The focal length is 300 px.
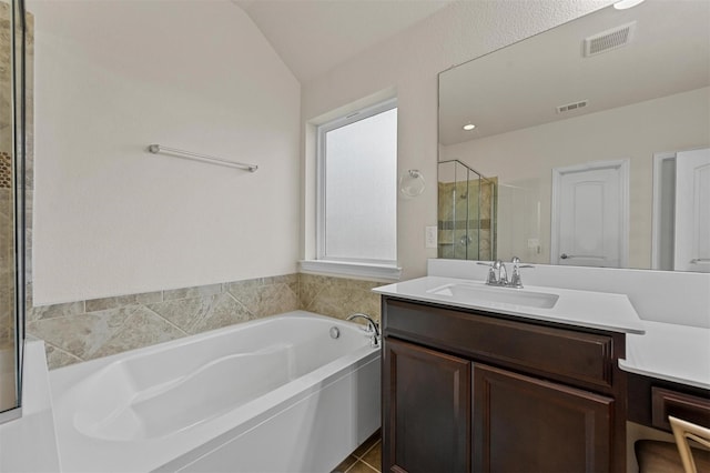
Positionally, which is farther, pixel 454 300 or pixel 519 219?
pixel 519 219

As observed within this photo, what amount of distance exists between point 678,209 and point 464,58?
3.90 ft

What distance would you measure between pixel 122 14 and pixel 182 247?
1.25m

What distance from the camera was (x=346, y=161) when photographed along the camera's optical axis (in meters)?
2.41

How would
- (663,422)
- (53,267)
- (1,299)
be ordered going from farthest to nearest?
(53,267)
(1,299)
(663,422)

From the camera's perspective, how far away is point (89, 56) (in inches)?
57.8

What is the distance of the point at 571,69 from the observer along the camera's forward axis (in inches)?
53.5

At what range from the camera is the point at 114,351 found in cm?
155

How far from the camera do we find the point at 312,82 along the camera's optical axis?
241 cm

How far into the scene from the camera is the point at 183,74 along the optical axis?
1795 millimetres

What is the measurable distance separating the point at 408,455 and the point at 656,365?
91cm

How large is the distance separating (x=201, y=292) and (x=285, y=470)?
3.73ft

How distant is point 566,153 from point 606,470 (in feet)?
3.90

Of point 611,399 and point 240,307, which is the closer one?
point 611,399

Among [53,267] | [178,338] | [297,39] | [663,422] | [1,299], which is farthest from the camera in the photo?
[297,39]

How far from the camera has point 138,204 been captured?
163 cm

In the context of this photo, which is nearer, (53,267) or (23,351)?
(23,351)

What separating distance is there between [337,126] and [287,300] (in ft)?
4.83

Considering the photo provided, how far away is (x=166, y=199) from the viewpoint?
173cm

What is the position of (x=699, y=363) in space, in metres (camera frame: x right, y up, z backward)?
(0.89, -0.33, -0.78)

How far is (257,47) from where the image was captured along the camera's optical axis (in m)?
2.19

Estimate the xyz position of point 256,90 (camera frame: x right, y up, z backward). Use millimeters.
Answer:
(-713, 1059, -2178)

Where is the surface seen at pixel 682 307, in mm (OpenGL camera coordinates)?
(1210, -260, -1106)
